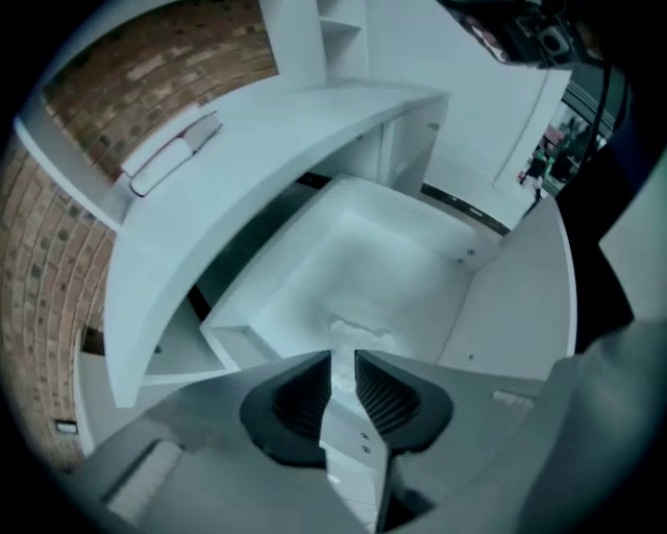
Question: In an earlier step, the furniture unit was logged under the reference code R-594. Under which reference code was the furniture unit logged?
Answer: R-594

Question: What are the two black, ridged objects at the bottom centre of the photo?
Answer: Gripper fingers

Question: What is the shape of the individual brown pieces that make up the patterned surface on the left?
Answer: Rectangular

Question: What's the distance to the white drawer located at <230, 325> from the camera position?
Answer: ~200mm.

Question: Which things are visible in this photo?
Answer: The view contains an open white drawer, white furniture, a brown brick-patterned surface, and a gripper with two black fingers.

